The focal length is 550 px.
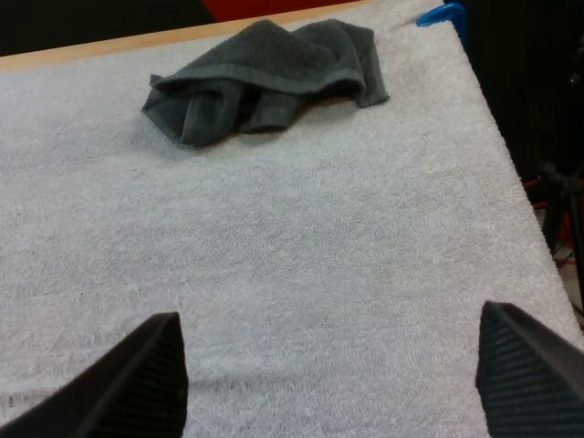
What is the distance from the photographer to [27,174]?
21.17 inches

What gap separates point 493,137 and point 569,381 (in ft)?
1.402

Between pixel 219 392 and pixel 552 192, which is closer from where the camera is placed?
pixel 219 392

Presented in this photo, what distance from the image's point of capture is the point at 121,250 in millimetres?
451

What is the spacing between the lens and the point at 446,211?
0.428m

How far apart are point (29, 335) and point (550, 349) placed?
401 mm

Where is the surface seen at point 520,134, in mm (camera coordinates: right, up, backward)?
(436, 183, -1101)

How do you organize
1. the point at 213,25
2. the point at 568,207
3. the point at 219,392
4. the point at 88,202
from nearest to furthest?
the point at 219,392, the point at 88,202, the point at 213,25, the point at 568,207

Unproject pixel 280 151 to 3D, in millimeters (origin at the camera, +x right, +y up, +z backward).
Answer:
(-16, 69, -505)

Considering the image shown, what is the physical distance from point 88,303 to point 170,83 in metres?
0.215

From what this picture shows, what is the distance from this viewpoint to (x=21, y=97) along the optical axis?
0.636m

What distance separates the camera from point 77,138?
0.567 m

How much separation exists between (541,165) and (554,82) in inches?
5.85

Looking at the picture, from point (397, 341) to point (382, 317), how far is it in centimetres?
2.1

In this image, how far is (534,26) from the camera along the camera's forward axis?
946 millimetres

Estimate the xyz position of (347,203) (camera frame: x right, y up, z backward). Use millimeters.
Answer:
(39, 20, -450)

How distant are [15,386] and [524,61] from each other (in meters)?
0.944

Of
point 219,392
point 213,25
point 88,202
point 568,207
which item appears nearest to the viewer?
point 219,392

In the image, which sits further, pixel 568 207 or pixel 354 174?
pixel 568 207

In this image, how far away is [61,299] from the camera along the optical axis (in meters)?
0.426

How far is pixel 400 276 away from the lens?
394 mm

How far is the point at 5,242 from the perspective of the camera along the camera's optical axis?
1.570ft

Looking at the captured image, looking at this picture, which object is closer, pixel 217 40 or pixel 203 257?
pixel 203 257
